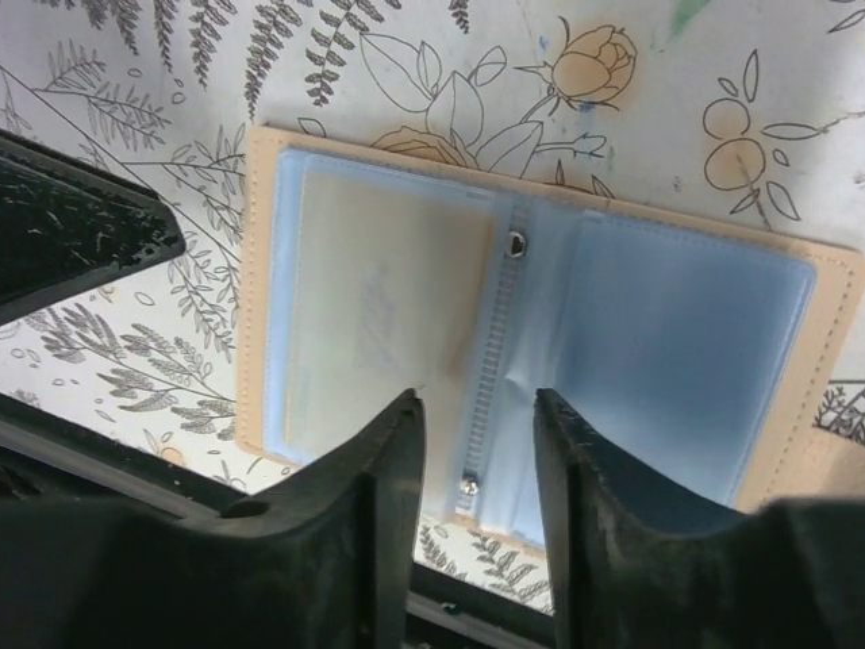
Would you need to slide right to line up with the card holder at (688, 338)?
yes

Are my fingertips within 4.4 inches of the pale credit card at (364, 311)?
yes

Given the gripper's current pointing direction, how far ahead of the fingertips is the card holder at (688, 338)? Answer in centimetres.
0.8 centimetres

